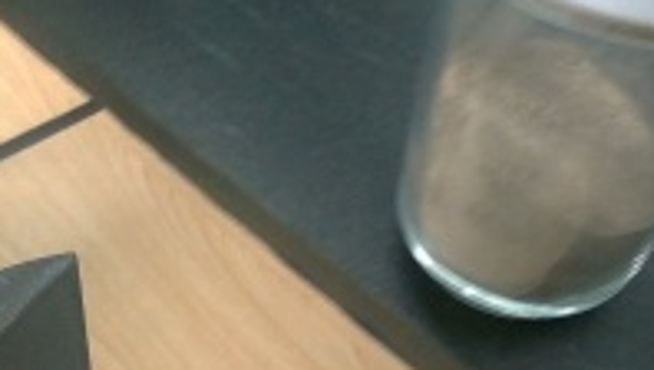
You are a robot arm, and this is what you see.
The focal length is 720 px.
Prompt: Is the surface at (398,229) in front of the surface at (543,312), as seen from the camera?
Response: No

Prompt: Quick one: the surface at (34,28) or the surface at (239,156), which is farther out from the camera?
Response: surface at (34,28)

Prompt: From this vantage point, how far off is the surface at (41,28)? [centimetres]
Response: 21.2

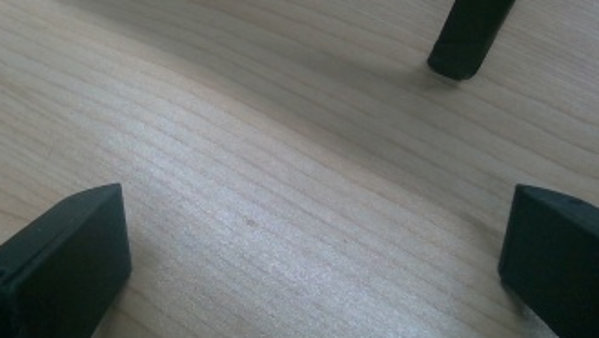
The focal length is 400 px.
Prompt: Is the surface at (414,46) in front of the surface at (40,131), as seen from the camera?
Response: No

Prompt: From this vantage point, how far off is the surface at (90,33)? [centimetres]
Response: 12.6

